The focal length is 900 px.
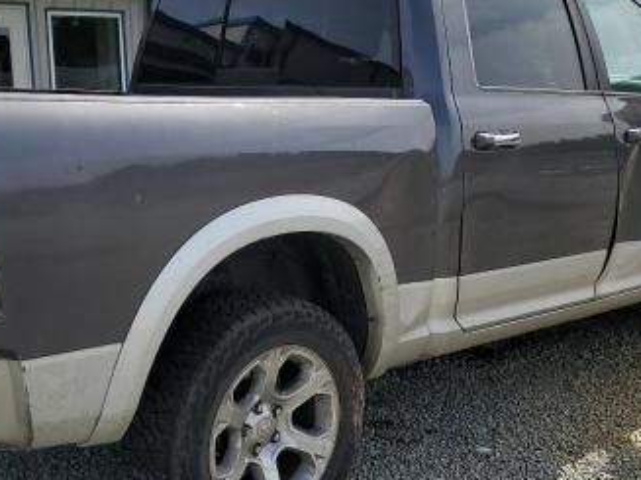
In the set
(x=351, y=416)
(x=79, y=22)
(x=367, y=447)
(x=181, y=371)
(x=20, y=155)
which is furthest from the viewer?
(x=79, y=22)

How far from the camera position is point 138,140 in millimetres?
2361

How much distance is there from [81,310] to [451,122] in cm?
158

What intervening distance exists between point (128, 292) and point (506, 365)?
2823 mm

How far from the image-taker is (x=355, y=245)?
2994mm

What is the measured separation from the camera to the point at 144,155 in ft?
7.77

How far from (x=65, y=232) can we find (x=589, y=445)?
2.46 meters

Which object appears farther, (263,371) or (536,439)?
(536,439)

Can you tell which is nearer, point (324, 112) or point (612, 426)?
point (324, 112)

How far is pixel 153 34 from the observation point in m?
4.22

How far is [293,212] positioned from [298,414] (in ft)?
2.35

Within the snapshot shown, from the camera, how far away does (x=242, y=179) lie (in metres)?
2.63

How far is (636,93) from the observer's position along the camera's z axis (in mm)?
4209

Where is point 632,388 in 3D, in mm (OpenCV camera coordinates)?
(1460, 703, 4430)

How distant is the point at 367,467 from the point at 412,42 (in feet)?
5.31

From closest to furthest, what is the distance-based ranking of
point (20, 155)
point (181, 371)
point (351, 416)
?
point (20, 155) → point (181, 371) → point (351, 416)

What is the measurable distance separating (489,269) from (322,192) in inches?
35.5

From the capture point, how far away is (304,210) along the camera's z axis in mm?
2779

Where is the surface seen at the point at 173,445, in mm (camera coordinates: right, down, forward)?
(-418, 584, 2524)

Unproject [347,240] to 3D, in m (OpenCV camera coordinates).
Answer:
(0.09, 0.00, 2.96)

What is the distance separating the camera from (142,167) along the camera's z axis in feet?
7.75

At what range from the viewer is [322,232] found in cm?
288

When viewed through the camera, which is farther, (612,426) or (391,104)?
(612,426)
